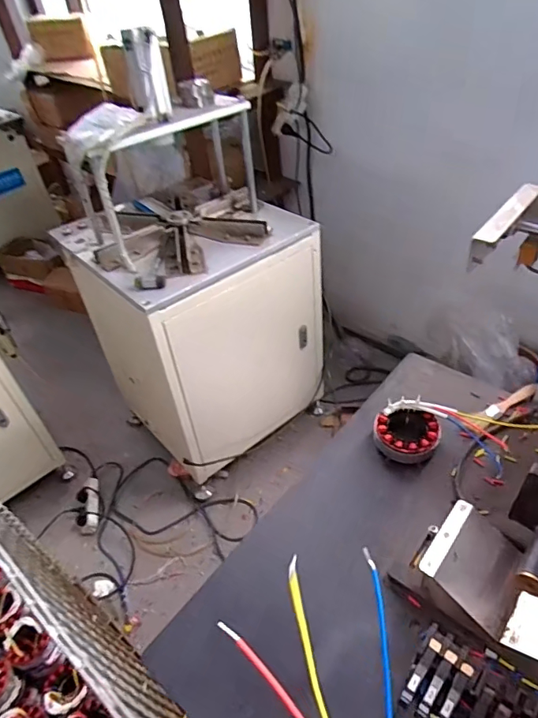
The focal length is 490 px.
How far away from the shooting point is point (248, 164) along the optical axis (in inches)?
51.19

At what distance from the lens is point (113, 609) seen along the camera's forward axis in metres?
1.331

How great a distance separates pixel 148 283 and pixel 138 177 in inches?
30.87

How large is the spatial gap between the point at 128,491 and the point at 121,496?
0.110ft

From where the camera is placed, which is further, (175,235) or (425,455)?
(175,235)

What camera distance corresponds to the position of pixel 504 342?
4.418 feet

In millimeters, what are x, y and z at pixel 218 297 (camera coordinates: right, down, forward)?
(-124, -150, 1187)

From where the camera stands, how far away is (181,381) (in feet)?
4.148

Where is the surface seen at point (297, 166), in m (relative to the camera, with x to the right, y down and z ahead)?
(0.102, -0.700, 1.768)

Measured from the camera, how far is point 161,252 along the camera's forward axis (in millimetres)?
1234

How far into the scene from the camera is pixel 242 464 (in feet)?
5.277

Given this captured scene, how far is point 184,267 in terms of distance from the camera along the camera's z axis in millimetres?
1150

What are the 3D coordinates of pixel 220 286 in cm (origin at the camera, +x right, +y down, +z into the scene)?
(-11.7, -17.4, 117.2)

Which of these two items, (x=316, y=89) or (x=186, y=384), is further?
(x=316, y=89)

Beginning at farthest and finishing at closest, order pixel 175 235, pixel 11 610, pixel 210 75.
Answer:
pixel 210 75, pixel 175 235, pixel 11 610

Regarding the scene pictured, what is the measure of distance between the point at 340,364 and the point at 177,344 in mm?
969

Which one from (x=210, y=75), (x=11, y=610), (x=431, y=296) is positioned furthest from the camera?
(x=431, y=296)

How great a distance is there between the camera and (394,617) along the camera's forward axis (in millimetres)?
529

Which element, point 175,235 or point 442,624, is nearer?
point 442,624

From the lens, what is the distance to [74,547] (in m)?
1.473

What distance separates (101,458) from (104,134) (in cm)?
117.4

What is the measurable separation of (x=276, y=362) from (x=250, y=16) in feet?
3.656

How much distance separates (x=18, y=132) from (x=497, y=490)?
8.532ft
